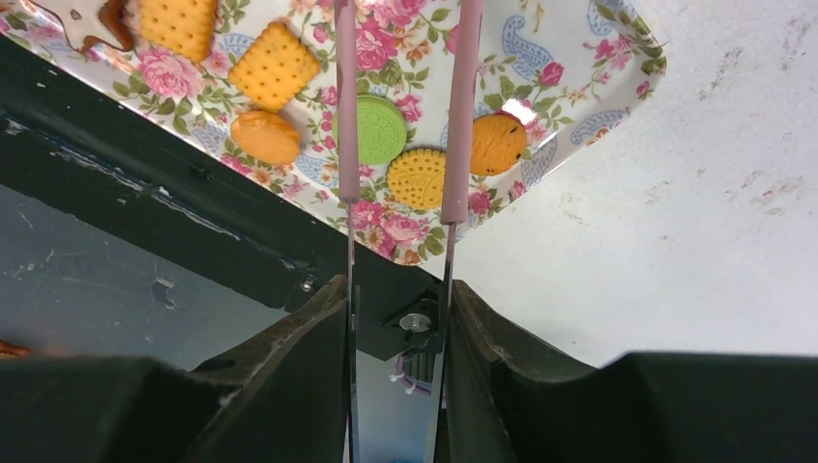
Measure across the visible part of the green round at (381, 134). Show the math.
True size ~ 4.1 cm
Edge pixels: (380, 97), (383, 163)
Size in pixels = sqrt((383 - 380)**2 + (163 - 97)**2) = 66 px
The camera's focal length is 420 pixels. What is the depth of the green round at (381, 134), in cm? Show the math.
Depth = focal length * true size / size in pixels = 420 * 4.1 / 66 = 26.1 cm
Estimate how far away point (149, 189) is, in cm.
29.9
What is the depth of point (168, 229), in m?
0.33
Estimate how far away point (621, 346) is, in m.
0.42
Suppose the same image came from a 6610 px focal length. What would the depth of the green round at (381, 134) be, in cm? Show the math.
Depth = focal length * true size / size in pixels = 6610 * 4.1 / 66 = 410.6 cm
